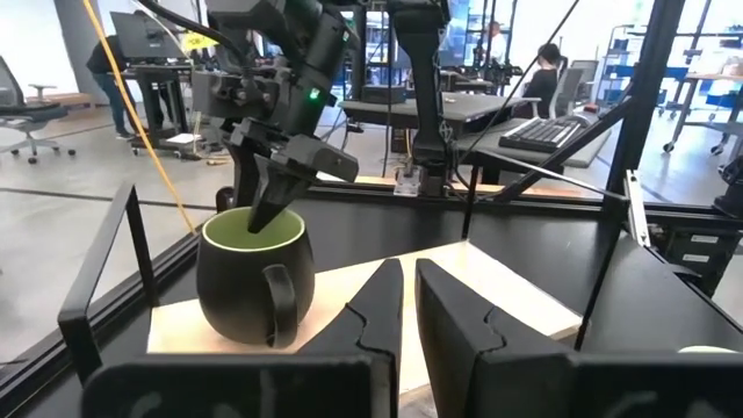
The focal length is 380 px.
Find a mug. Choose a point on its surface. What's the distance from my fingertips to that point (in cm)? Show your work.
Where the fingertips would meet: at (409, 278), depth ≈ 11.0 cm
Mug: at (253, 266), depth ≈ 28.4 cm
Forward = object depth − fingertip depth = 28.4 − 11.0 = 17.4 cm
Right of the fingertips ≈ -10.1 cm
Down from the fingertips ≈ 2.1 cm
Total distance = √(forward² + right² + down²) = √(17.4² + (-10.1)² + 2.1²) = 20.2 cm
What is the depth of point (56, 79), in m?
4.821
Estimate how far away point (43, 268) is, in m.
2.152
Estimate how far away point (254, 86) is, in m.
0.301
